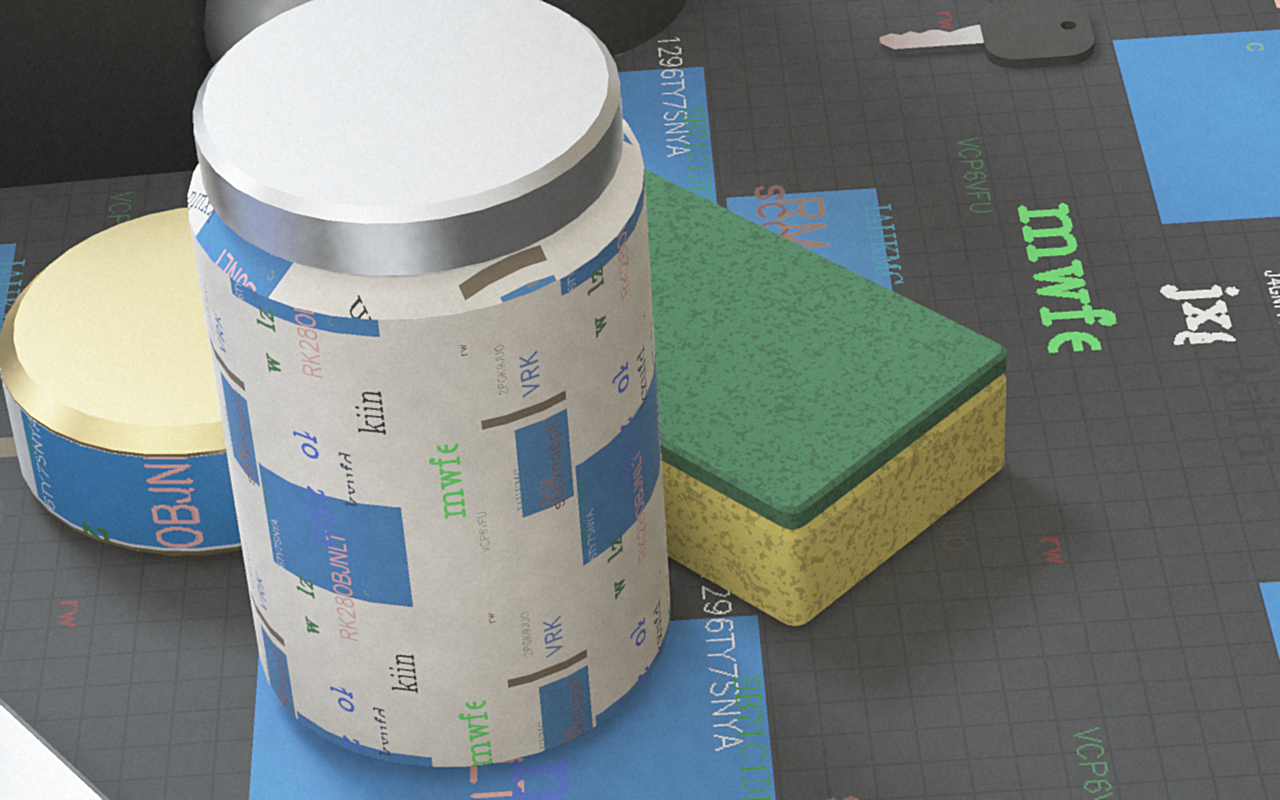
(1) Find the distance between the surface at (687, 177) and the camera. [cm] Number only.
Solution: 82.1
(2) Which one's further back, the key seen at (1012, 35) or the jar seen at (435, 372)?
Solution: key
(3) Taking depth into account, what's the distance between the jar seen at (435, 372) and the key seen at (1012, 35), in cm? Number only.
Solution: 29.7
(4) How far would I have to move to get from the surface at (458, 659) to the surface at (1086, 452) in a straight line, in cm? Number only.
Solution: 16.1
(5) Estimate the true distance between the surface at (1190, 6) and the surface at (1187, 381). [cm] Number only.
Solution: 15.2
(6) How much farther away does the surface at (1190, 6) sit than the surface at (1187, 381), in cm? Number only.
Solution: 11.7
